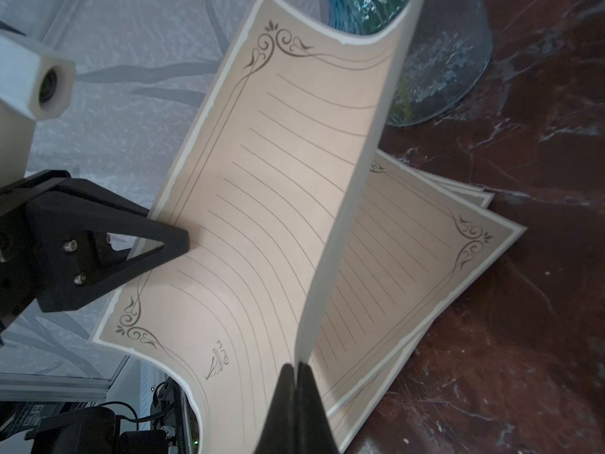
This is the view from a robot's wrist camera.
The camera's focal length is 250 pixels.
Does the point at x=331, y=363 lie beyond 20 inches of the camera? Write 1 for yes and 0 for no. 0
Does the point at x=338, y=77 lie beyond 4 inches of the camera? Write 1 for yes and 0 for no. 1
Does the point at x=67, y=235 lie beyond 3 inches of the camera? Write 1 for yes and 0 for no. 1
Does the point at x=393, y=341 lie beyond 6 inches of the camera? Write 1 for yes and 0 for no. 1
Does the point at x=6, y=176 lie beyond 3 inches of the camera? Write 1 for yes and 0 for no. 1
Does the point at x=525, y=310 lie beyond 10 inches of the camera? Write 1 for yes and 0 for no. 0
